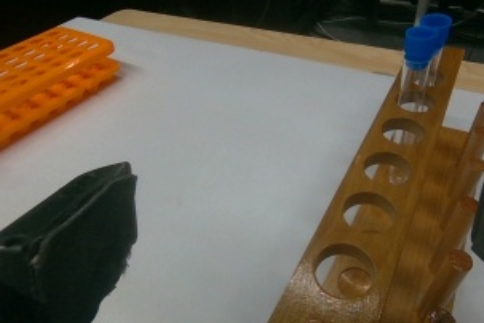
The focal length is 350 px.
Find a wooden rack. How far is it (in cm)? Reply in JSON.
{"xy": [384, 264], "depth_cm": 13.2}
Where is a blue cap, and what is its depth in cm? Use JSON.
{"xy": [419, 35], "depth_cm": 18.6}
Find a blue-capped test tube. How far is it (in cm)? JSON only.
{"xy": [436, 21], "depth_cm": 19.4}
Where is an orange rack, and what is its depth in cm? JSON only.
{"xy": [5, 93], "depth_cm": 34.7}
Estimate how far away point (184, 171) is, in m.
0.305
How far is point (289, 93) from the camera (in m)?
0.376
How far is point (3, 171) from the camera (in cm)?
33.0
